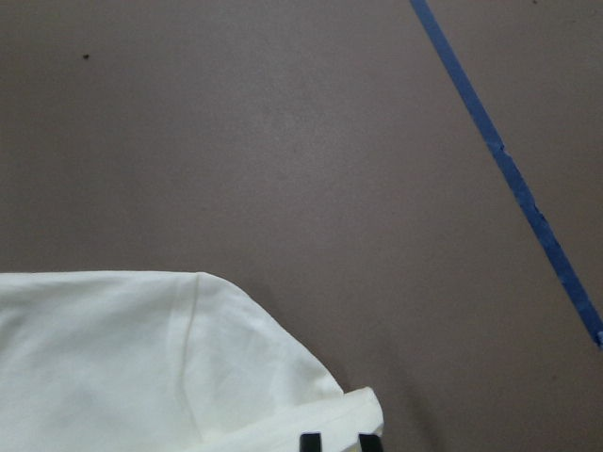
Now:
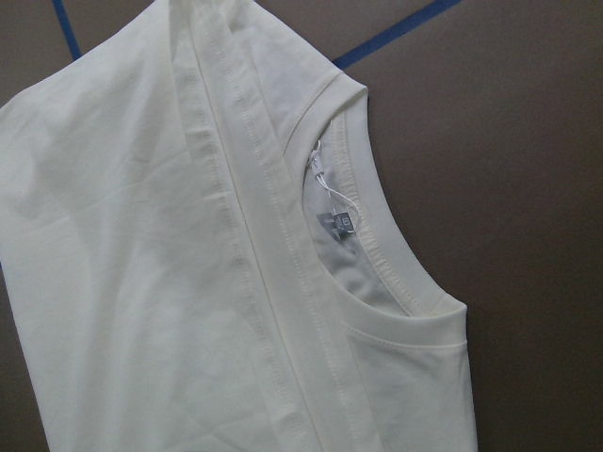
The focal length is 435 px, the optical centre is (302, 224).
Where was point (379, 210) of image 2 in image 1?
out of view
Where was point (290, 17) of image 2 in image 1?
out of view
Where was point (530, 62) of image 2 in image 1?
out of view
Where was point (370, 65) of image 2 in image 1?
out of view
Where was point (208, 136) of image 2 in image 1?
out of view
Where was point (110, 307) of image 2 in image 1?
out of view
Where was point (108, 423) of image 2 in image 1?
out of view
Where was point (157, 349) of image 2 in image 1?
out of view
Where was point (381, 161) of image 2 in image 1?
out of view
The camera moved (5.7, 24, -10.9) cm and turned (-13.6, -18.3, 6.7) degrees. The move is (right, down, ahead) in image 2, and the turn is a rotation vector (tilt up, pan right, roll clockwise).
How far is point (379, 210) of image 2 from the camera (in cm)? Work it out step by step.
In image 1: out of view, so can't triangulate
Depth by eye ~ 29.6 cm
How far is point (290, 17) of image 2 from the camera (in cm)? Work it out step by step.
In image 1: out of view, so can't triangulate
Depth by eye ~ 33.1 cm
